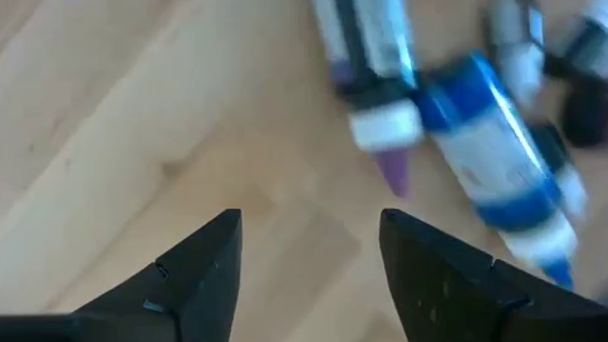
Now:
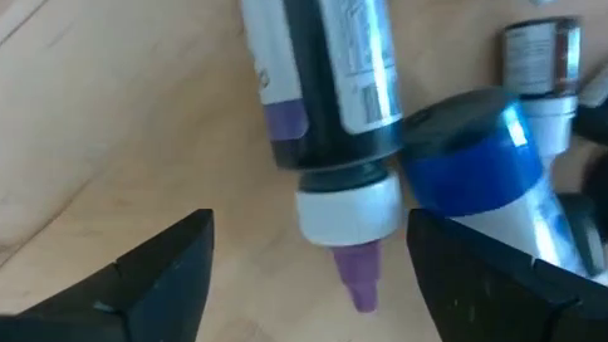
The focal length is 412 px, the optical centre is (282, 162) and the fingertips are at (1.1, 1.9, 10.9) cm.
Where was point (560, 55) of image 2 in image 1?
[525, 24]
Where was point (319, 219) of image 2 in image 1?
[365, 135]
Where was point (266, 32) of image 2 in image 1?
[326, 19]
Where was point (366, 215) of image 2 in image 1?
[395, 131]
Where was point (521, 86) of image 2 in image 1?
[502, 45]
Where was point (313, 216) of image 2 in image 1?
[361, 133]
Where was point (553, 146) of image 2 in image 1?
[525, 80]
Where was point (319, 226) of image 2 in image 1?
[366, 140]
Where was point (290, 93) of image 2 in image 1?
[342, 55]
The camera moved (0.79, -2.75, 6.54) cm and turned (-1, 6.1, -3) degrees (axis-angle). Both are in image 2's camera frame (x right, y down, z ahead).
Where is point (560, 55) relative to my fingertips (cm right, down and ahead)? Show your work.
Same point in image 1: (525, 24)
Lens distortion: small
With the camera's turn undone = (525, 24) rotated by (1, -6.1, 3) degrees = (477, 35)
Disparity in x = 477 − 560 = -83 px
Pixels from centre = 477 − 282 = 195 px
Depth = (focal length × move right − pixels from centre × move ahead) ÷ disparity = (412 × 0.79 − 195 × 6.54) ÷ (-83) = (325.48 − 1275.3) ÷ (-83) = -949.82 ÷ (-83) = 11.4 cm
Right of the camera = (x − centre x) × depth ÷ focal length = (560 − 282) × 11.4 ÷ 412 = 7.7 cm
Down from the camera = (y − centre y) × depth ÷ focal length = (55 − 162) × 11.4 ÷ 412 = -3.0 cm
Offset = (right, down, depth) − fingertips = (7.7, -3.0, 11.4) − (1.1, 1.9, 10.9) = (6.6, -4.9, 0.5) cm
Is that point where the fingertips would close? no
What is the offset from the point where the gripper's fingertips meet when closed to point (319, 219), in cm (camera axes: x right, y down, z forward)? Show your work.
Same point in image 1: (365, 135)
Lens distortion: small
With the camera's turn undone = (365, 135) rotated by (1, -6.1, 3) degrees = (322, 131)
Disparity in y = 131 − 219 = -88 px
Pixels from centre = 131 − 162 = -31 px
Depth = (focal length × move down − pixels from centre × move ahead) ÷ disparity = (412 × (-2.75) − (-31) × 6.54) ÷ (-88) = (-1133 − (-202.74)) ÷ (-88) = -930.26 ÷ (-88) = 10.6 cm
Right of the camera = (x − centre x) × depth ÷ focal length = (319 − 282) × 10.6 ÷ 412 = 1.0 cm
Down from the camera = (y − centre y) × depth ÷ focal length = (219 − 162) × 10.6 ÷ 412 = 1.5 cm
Offset = (right, down, depth) − fingertips = (1.0, 1.5, 10.6) − (1.1, 1.9, 10.9) = (-0.1, -0.4, -0.3) cm
Is that point where the fingertips would close? yes
